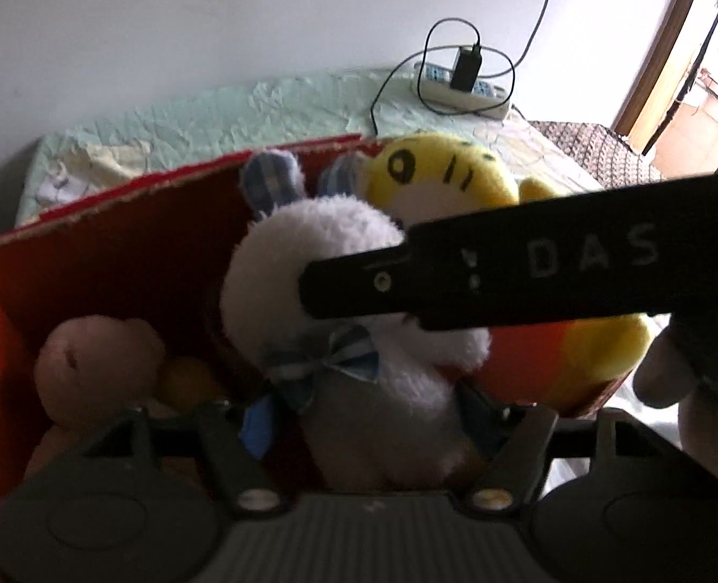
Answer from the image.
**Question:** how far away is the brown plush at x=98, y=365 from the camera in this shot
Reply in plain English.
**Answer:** The camera is 0.137 m from the brown plush at x=98, y=365.

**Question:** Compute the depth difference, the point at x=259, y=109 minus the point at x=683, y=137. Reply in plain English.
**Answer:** Something like -1.292 m.

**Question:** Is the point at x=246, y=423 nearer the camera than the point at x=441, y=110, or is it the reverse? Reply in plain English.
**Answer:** The point at x=246, y=423 is closest.

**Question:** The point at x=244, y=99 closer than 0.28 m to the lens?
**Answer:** Nope.

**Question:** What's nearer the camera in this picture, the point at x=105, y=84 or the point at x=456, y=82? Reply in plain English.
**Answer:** The point at x=105, y=84 is in front.

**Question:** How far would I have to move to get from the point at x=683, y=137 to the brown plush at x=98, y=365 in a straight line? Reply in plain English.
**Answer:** Approximately 2.915 m.

